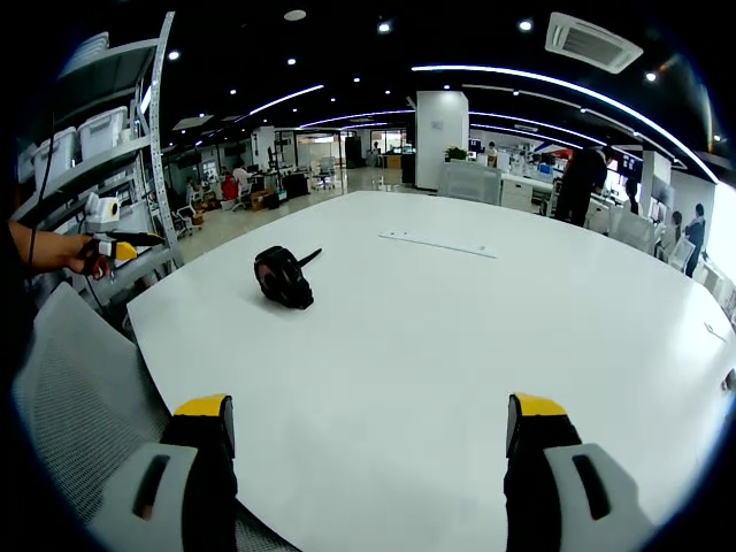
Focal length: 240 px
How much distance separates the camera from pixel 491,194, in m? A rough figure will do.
about 1.44m
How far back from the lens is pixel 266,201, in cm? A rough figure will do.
about 408cm
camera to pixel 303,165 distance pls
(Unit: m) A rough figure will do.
about 5.24m
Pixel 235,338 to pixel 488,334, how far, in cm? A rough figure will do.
about 35cm
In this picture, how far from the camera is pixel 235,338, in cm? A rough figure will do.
about 30cm
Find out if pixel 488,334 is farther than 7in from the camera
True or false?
true
